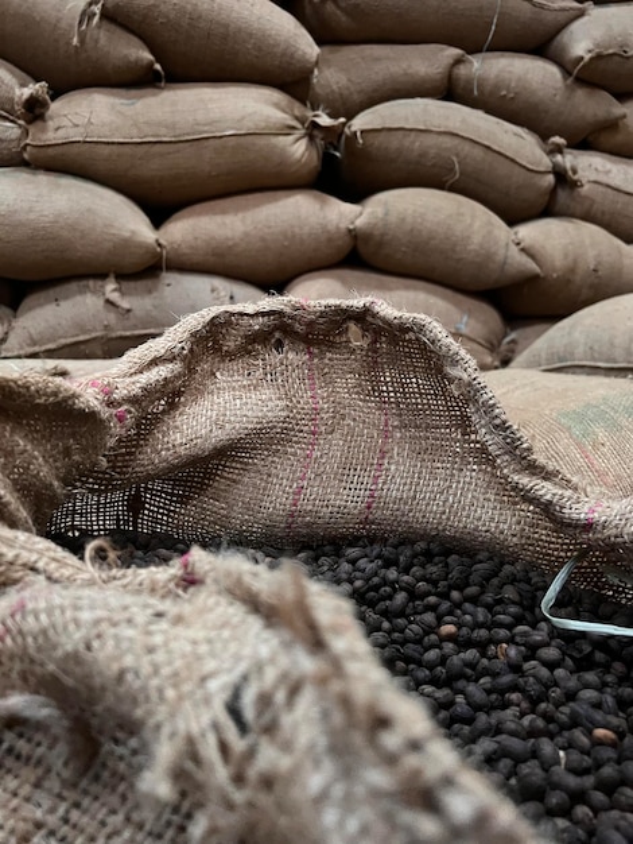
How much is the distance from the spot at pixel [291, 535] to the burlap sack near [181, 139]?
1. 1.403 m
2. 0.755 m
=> 1.
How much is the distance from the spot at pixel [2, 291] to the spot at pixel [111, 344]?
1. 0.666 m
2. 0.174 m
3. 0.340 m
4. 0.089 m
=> 3.
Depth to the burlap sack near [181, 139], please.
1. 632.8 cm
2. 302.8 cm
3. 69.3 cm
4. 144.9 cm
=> 2.
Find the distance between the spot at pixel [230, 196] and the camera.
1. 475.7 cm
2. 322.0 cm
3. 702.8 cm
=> 2.
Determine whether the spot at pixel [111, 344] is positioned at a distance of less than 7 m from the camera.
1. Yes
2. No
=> 1.
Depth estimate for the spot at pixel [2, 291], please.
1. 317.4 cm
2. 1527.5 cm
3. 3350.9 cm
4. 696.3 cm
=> 1.
